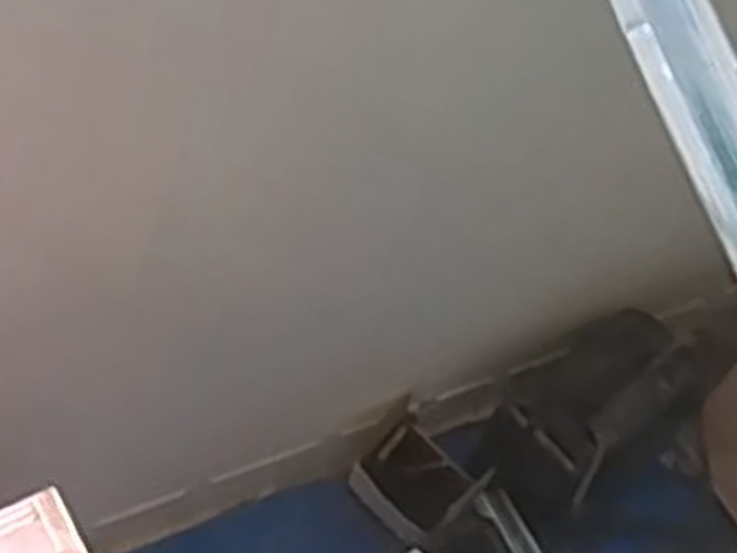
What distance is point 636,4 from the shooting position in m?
0.74

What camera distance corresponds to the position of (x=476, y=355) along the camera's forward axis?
5.046 ft

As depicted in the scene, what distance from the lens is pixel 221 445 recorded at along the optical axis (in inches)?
55.58

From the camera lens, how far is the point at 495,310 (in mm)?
1516

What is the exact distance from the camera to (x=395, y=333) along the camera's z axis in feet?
4.80

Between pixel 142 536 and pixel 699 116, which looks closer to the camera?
pixel 699 116

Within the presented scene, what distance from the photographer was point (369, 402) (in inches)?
58.46

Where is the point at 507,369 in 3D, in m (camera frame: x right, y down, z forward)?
(0.184, 0.126, 1.577)

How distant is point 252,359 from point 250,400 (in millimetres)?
68

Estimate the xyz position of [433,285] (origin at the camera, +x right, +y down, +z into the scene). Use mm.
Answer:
(78, 11, 1452)

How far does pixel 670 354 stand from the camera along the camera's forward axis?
1460mm

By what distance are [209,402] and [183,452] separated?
0.07 metres

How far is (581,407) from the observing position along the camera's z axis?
4.747ft

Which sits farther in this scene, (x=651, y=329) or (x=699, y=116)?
(x=651, y=329)

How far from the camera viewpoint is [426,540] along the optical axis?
1.44m

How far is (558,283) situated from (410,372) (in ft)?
0.76

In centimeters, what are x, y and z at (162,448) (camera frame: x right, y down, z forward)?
(-24.8, 20.8, 135.6)

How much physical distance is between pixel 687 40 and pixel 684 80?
2.5 centimetres

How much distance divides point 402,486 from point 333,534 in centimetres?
11.4

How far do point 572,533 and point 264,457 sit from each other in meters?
0.41
